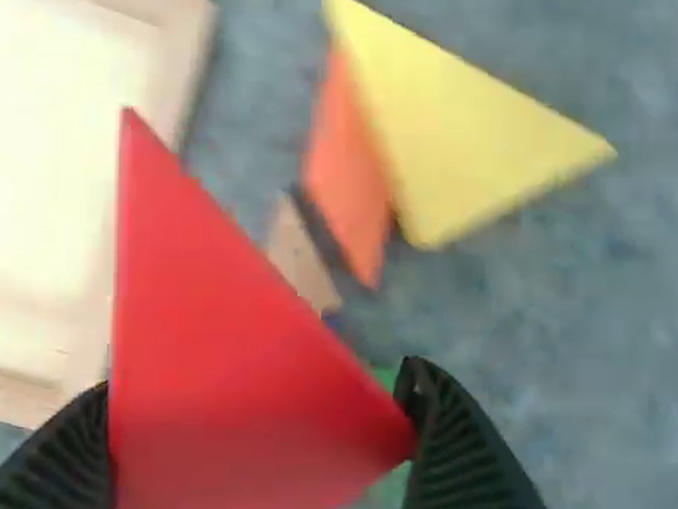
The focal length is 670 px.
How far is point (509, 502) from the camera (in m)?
0.090
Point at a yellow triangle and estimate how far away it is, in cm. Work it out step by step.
Location: (469, 146)
Opposite edges: (396, 207), (474, 67)
Apparent span = √((474 - 396)² + (207 - 67)²) = 160 px
Physical span ≈ 4.2 cm
Distance from the camera = focal length × physical span / apparent span = 670 × 4.2 / 160 = 17.6 cm
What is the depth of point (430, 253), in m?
0.197
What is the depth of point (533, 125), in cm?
18.4
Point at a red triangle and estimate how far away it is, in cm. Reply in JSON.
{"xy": [252, 427], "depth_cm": 10.9}
